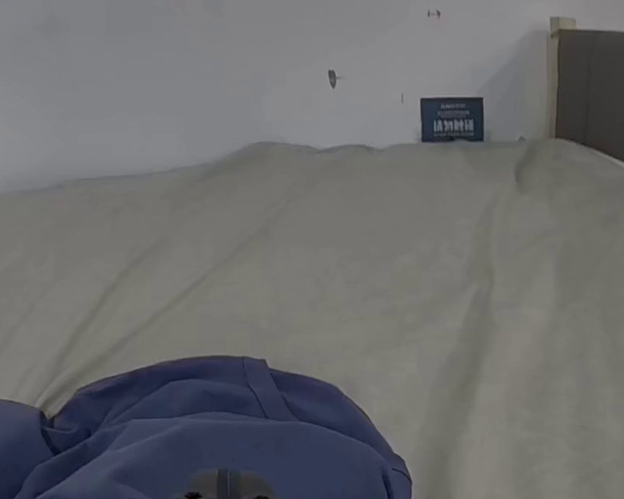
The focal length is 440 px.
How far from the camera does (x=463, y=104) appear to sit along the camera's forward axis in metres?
1.081

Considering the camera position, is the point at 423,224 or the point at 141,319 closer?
the point at 141,319

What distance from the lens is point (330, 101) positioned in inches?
41.54

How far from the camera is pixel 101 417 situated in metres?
0.278

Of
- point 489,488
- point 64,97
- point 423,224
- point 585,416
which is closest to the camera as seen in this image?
point 489,488

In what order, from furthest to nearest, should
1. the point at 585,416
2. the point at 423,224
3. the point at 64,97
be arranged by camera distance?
1. the point at 64,97
2. the point at 423,224
3. the point at 585,416

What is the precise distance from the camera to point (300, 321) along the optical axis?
1.328ft

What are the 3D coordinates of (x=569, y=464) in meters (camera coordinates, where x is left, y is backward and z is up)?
(-0.182, -0.245, -0.137)

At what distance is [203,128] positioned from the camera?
3.447 feet

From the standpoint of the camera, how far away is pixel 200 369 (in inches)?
12.38

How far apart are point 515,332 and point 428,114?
839 millimetres

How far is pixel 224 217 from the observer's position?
0.648m

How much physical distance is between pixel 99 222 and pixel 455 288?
0.560 m

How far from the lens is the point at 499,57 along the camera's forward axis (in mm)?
1034

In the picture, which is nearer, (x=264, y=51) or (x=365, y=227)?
(x=365, y=227)

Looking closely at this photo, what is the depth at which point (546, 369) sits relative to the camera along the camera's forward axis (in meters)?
0.326

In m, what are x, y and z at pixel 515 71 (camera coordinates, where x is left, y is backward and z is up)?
(-0.557, -1.050, 0.471)

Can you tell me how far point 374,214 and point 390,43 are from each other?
1.980ft

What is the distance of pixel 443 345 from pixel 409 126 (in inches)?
33.28

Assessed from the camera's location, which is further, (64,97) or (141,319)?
(64,97)

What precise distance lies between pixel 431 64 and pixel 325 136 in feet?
1.094

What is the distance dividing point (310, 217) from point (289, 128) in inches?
20.42

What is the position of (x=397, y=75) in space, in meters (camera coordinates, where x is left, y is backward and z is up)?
(-0.226, -1.042, 0.432)
